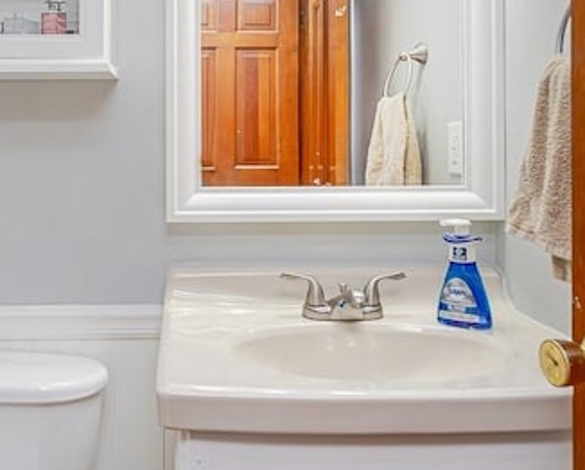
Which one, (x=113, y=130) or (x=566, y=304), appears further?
(x=113, y=130)

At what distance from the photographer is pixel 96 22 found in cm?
127

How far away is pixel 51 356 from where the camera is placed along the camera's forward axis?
1.34 m

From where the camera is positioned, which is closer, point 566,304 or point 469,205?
point 566,304

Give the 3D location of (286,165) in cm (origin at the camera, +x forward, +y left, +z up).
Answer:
(142, 1, 14)

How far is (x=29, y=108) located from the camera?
1388 millimetres

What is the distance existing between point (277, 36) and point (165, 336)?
619 mm

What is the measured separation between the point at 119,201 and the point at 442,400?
778 millimetres

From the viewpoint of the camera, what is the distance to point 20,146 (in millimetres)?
1395

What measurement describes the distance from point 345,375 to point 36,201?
69 cm

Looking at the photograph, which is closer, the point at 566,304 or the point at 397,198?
the point at 566,304

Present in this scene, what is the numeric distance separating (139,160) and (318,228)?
1.27ft

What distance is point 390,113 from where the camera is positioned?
1.42 metres

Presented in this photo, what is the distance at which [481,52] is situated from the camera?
1.42 meters

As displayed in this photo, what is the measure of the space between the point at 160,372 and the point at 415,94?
2.51 ft

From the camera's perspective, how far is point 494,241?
148 centimetres

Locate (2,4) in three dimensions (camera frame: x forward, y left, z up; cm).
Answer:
(135, 57, 45)

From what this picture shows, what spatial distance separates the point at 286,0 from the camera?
1.38 metres

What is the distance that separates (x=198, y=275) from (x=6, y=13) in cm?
63

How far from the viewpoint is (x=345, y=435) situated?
95 centimetres

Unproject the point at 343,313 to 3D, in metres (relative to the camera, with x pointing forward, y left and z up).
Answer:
(1.32, -0.09, -0.14)
